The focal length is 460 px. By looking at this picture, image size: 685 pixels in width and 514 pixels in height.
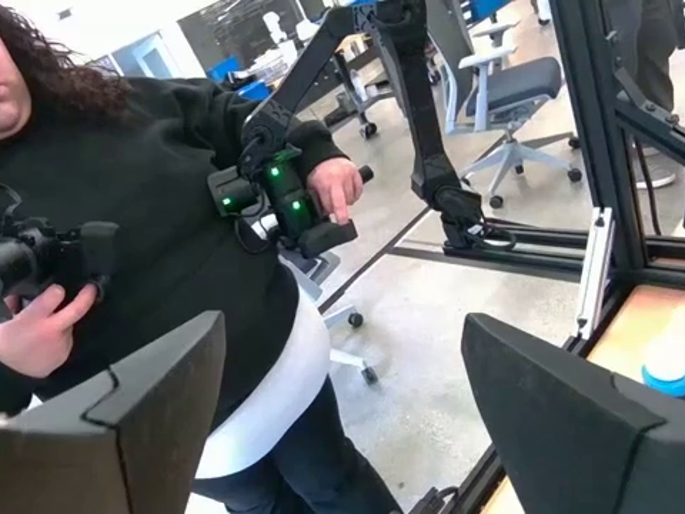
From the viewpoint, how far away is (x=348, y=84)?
3.987 meters

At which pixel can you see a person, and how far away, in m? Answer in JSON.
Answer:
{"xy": [64, 186], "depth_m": 0.475}

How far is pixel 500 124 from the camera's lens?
2.414 metres

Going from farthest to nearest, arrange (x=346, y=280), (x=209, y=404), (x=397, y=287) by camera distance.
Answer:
1. (x=346, y=280)
2. (x=397, y=287)
3. (x=209, y=404)

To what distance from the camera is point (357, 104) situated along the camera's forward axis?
4.125 m

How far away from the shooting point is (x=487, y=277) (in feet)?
6.904

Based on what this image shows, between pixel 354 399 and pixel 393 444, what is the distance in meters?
0.282

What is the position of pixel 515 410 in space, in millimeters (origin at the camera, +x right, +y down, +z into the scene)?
(31, 28, 87)

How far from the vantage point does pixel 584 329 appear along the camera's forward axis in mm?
553

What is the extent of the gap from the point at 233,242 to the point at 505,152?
244.4cm

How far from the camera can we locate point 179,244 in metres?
0.528

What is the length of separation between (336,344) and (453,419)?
0.716m

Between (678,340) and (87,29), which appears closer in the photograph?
(678,340)

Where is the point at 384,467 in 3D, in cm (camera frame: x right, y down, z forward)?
(13.1, 67.3, 149.9)

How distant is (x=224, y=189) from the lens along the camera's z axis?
1.824 feet

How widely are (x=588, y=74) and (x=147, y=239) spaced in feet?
1.607

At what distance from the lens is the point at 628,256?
575mm

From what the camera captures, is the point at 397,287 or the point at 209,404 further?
the point at 397,287
